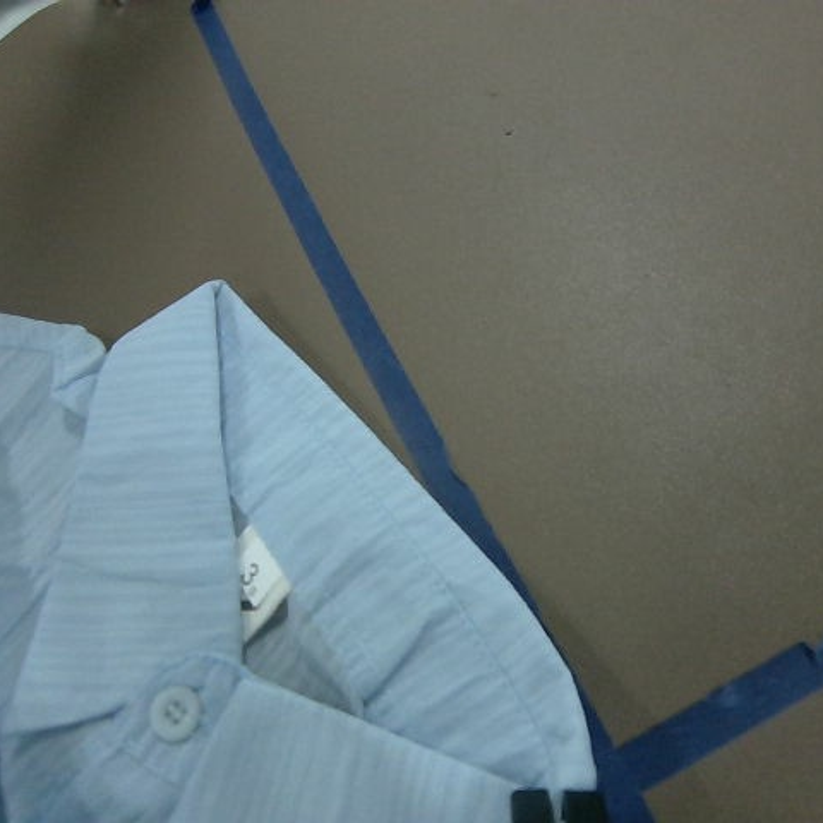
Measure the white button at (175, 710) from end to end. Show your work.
Physical span ≈ 1.3 cm
Edge pixels: (175, 686), (175, 741)
Span in the image = 741 - 686 = 55 px
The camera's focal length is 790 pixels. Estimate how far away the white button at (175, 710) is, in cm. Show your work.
Distance from the camera = focal length * physical span / span in the image = 790 * 1.3 / 55 = 18.7 cm
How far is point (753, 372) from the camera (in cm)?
20.6
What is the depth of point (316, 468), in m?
0.219
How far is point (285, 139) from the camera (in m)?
0.295
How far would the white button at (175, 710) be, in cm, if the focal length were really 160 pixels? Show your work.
Distance from the camera = focal length * physical span / span in the image = 160 * 1.3 / 55 = 3.8 cm
